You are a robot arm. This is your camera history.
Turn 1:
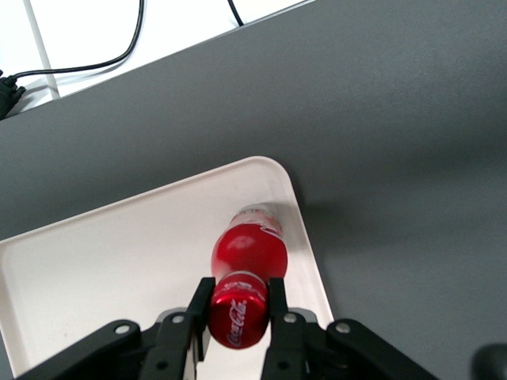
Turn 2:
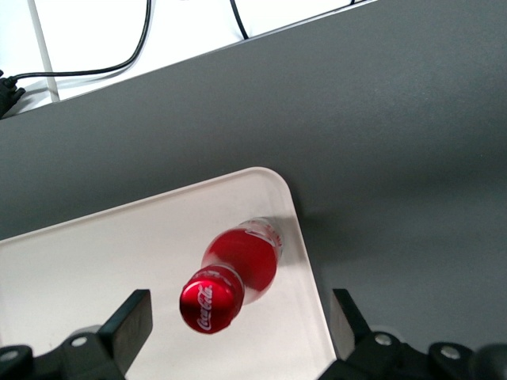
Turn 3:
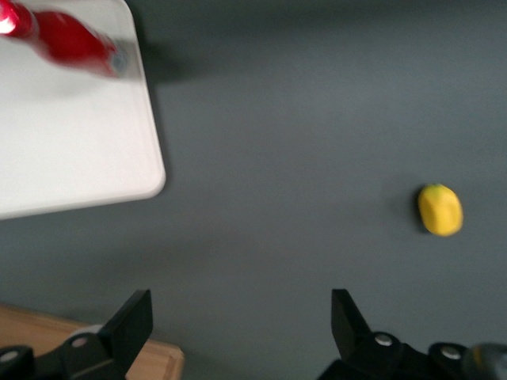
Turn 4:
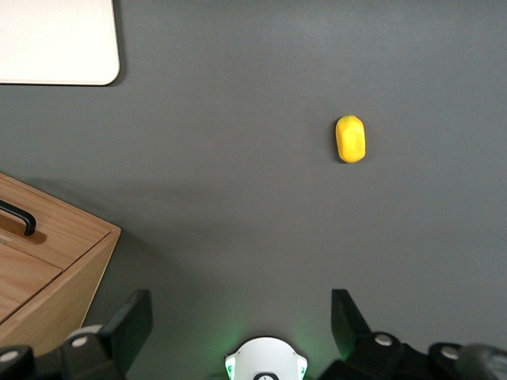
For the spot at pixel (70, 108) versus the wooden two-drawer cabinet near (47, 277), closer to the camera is the wooden two-drawer cabinet near (47, 277).
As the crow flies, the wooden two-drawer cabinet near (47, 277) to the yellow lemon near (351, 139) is 50 centimetres.
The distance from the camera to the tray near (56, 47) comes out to 51 centimetres.
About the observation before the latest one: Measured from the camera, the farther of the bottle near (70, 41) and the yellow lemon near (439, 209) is the yellow lemon.
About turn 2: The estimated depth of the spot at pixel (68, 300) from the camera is 34 centimetres.
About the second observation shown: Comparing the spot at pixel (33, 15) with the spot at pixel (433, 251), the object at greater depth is the spot at pixel (33, 15).
